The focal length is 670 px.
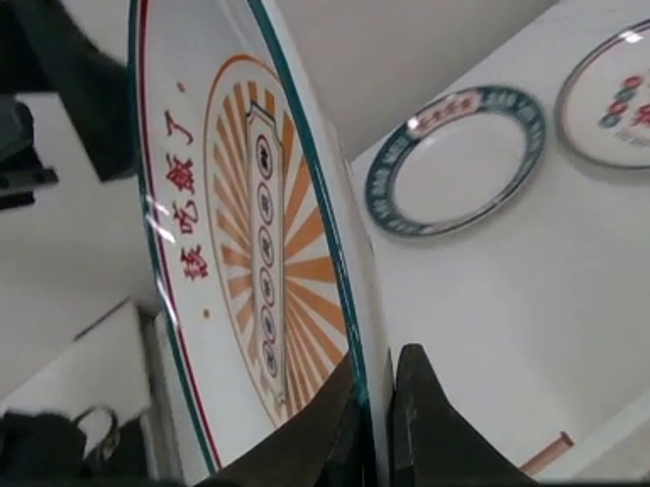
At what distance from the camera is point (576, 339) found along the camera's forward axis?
0.478m

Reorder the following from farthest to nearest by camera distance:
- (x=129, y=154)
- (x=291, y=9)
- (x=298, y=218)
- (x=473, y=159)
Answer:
(x=291, y=9) > (x=473, y=159) > (x=129, y=154) > (x=298, y=218)

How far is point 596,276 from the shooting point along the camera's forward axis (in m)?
0.499

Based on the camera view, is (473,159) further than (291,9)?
No

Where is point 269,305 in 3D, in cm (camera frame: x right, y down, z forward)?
(-1.6, 1.9, 20.8)

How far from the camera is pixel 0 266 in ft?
2.614

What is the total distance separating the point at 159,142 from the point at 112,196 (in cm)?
56.3

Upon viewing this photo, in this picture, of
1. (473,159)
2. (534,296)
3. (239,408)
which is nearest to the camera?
(239,408)

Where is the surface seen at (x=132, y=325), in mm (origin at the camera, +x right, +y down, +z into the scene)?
(-228, 99, 833)

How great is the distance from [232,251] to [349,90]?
0.597 meters

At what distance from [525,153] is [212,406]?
45.8 cm

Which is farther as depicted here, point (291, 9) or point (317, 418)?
point (291, 9)

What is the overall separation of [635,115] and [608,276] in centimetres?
17.0

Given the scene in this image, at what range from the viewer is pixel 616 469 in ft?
0.870

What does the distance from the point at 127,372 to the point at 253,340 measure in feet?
1.949

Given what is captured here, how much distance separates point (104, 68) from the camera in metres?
0.340

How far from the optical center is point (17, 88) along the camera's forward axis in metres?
0.336

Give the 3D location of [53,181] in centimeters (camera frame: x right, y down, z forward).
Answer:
(-13.2, -3.0, 34.7)

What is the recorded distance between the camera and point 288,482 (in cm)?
7.6

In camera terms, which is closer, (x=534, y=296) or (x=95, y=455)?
(x=534, y=296)

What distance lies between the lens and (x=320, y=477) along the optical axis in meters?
0.077

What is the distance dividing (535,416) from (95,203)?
0.545 m

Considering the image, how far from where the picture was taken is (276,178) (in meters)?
0.187
